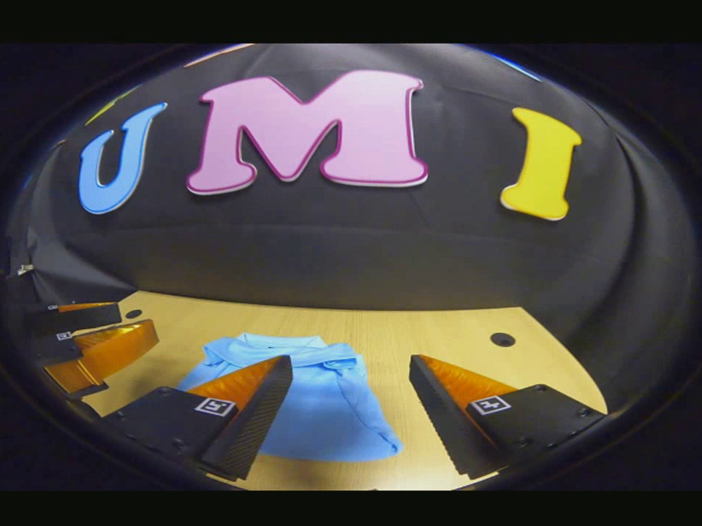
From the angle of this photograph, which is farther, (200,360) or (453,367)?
(200,360)

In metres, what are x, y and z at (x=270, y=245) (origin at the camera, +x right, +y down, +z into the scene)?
(-0.147, -0.040, 0.390)

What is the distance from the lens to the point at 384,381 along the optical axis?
296 mm

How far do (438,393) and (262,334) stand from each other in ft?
1.29

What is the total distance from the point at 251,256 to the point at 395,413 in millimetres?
401

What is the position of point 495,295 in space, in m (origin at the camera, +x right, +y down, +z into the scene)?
(0.367, 0.084, 0.463)

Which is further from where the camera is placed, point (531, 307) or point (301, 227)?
point (531, 307)

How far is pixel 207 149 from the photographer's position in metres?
0.26

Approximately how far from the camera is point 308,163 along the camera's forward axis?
30.0 centimetres

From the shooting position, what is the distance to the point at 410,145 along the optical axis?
0.28 metres

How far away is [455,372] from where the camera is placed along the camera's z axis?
0.343 feet

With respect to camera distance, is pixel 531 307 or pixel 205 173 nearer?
pixel 205 173

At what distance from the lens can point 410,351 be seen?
369mm

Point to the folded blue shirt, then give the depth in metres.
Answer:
(325, 410), 0.230 metres

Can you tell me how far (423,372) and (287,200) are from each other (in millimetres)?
330

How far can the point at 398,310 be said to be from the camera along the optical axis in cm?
49.9

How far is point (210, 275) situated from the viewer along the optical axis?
44.0cm

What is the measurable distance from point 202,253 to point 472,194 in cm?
54.5
